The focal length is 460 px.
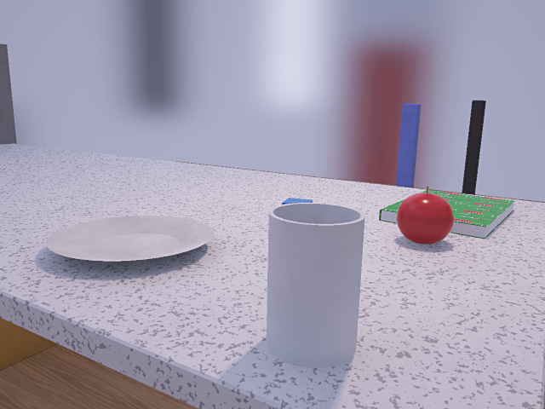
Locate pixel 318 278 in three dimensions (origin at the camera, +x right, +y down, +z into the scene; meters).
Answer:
(0.031, 0.050, 0.311)

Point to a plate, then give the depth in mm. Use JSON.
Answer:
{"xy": [129, 239], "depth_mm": 605}

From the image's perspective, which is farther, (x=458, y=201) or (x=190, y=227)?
(x=458, y=201)

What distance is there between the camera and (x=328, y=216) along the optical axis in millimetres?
368

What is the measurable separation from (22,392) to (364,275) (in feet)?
4.280

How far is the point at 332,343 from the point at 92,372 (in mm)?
1383

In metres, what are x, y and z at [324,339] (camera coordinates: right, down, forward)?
(0.037, 0.095, 0.321)

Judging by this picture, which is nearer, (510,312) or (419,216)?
(510,312)

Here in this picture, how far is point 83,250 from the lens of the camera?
1.812 feet

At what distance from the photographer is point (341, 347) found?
0.329 m

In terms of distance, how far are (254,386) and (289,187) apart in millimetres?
735

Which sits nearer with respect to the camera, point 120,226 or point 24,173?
point 120,226

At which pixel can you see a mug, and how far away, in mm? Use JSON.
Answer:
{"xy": [313, 283], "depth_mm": 312}

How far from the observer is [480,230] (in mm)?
658

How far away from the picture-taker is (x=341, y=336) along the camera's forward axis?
32.6 centimetres

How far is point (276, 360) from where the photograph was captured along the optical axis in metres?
0.334

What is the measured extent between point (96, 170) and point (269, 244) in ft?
3.240

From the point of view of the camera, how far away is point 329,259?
0.309m

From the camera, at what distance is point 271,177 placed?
1.153 meters
